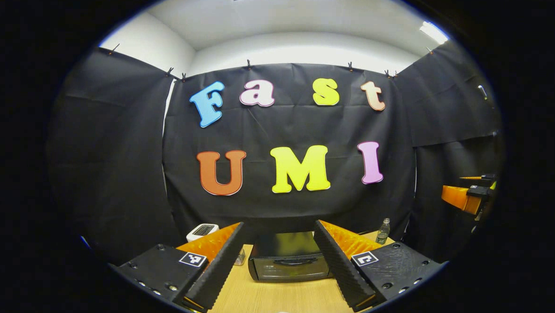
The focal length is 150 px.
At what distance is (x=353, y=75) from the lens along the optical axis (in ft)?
3.029

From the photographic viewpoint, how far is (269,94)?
0.907 m

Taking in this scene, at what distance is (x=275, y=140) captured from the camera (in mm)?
868

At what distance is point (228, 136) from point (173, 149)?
0.380 meters

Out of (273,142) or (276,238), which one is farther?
(273,142)

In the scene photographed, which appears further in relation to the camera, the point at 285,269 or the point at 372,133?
the point at 372,133

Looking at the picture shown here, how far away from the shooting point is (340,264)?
0.064m

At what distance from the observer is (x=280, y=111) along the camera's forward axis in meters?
0.892

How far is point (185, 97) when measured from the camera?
34.40 inches

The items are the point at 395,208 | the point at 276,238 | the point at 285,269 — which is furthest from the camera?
the point at 395,208

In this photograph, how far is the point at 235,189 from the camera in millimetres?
801

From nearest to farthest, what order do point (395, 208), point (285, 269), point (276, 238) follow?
1. point (285, 269)
2. point (276, 238)
3. point (395, 208)

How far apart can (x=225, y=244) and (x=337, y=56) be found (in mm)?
1560

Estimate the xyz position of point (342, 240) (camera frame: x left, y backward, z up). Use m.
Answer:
(-0.051, -0.093, -0.075)

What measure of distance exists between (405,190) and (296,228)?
2.626ft

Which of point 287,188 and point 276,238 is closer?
point 276,238

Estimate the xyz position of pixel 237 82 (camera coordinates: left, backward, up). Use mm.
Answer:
(290, -921, 595)

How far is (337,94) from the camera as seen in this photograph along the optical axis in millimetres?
902

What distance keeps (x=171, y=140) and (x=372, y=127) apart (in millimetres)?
1333

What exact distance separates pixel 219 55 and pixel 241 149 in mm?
1093

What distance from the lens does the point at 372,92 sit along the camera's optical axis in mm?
879

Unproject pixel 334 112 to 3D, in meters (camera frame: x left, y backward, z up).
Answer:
(-0.362, -0.873, 0.323)

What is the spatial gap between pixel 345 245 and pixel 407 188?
3.510ft
